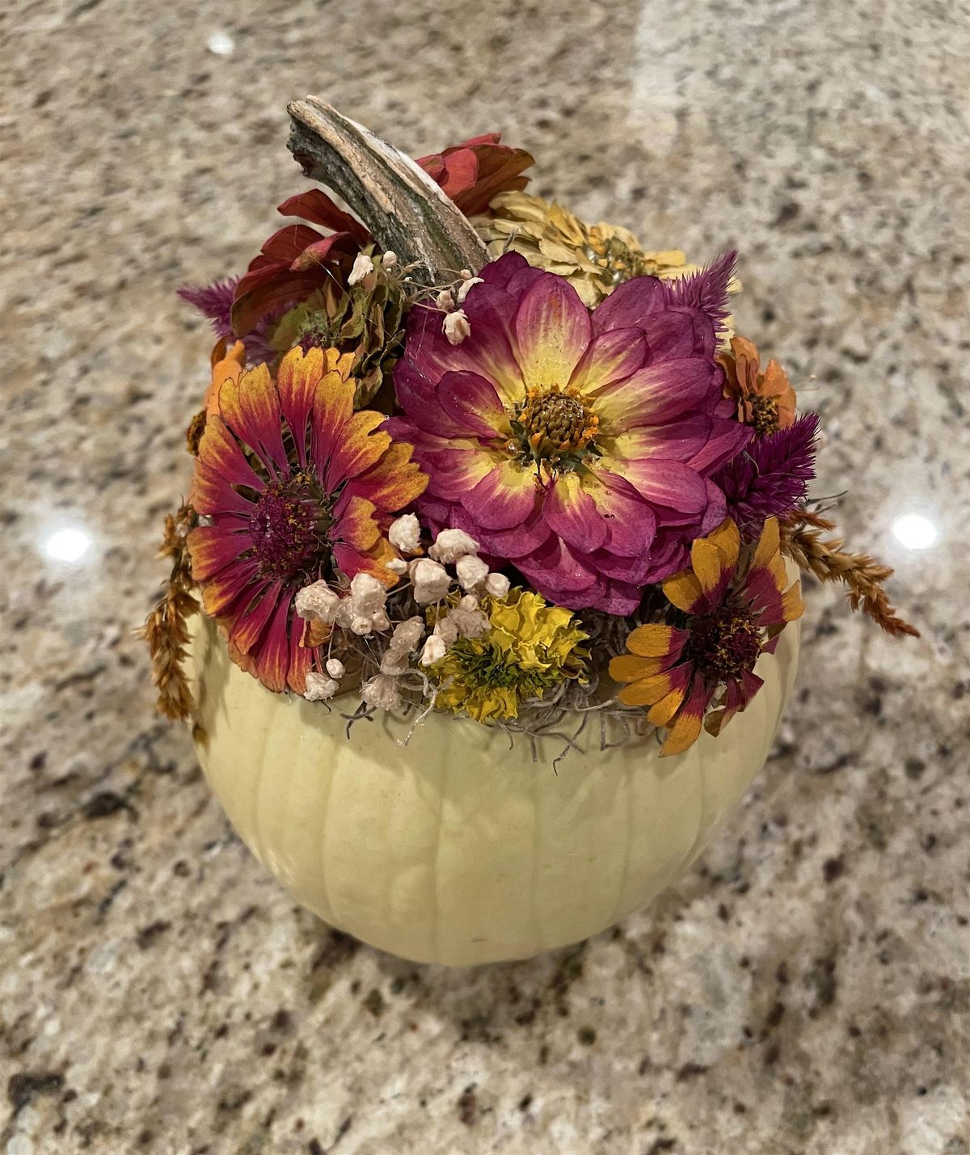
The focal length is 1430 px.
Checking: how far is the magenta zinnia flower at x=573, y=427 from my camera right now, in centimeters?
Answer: around 29.1 cm
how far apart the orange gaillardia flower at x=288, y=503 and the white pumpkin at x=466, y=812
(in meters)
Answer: around 0.078 m
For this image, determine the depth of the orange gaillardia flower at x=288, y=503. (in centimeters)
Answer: around 29.3 cm
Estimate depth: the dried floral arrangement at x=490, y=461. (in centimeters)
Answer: around 29.6 cm
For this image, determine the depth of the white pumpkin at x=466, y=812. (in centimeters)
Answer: around 31.2 cm
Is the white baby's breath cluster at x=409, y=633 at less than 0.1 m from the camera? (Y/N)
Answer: N
